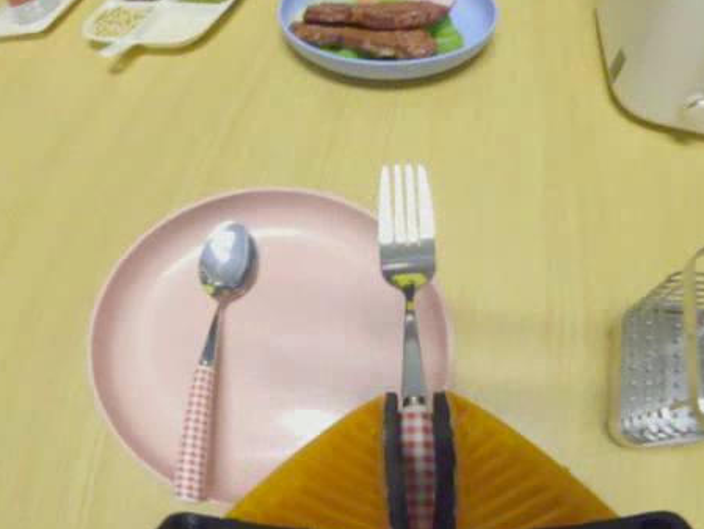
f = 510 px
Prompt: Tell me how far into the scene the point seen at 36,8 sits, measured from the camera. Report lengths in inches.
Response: 16.7 inches

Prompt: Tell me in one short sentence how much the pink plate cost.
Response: I can't tell the plate's price from the photo.

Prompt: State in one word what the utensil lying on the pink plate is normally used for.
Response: Eating

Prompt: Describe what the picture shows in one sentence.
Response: A gripper with orange fingers holds a fork with a checkered handle over a pink plate with a spoon on it, on a light wooden table with a blue dish of food, a metal basket and other items around it.

